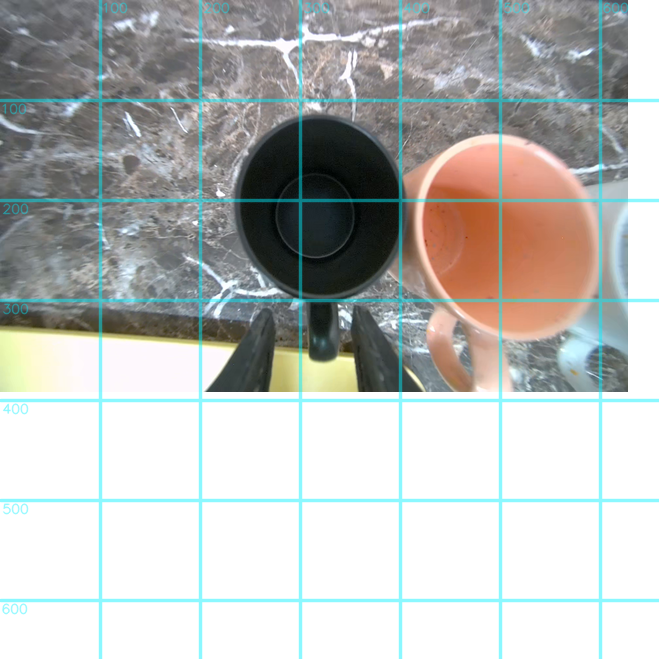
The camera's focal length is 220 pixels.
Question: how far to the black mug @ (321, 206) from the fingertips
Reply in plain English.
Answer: Straight-line range from the fingertips to the black mug @ (321, 206): 104 mm.

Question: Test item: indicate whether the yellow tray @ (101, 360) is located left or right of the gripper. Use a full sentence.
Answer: To bring the tool in line with the yellow tray @ (101, 360), nudge it left.

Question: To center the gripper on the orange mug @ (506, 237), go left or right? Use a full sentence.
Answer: For alignment with the orange mug @ (506, 237), the direction of travel is right.

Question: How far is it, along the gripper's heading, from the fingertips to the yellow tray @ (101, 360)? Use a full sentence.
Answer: The yellow tray @ (101, 360) lies ahead of the gripper tips, along the gripper axis, by 38 mm.

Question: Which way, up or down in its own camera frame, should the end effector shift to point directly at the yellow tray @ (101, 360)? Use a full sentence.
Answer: Aiming the end effector at the yellow tray @ (101, 360) requires, in the camera image, a move down.

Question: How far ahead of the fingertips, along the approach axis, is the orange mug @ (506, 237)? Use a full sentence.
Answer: Looking down the gripper's axis, the fingertips are behind the orange mug @ (506, 237) by 56 mm.

